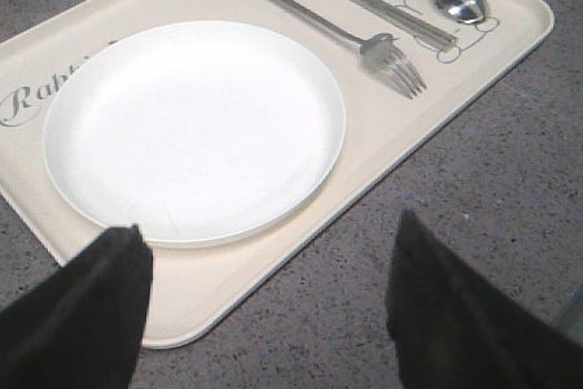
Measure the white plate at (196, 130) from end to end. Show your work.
Physical size ≈ 18.1 cm
Edge pixels: (44, 133), (343, 133)
Apparent size = 343 − 44 = 299 px
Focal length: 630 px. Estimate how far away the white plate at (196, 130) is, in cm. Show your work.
Distance from the camera = focal length × physical size / apparent size = 630 × 18.1 / 299 = 38.1 cm
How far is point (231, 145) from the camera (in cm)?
39.5
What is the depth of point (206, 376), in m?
0.303
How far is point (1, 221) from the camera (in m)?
0.366
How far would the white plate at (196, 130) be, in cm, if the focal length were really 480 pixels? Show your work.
Distance from the camera = focal length × physical size / apparent size = 480 × 18.1 / 299 = 29.1 cm
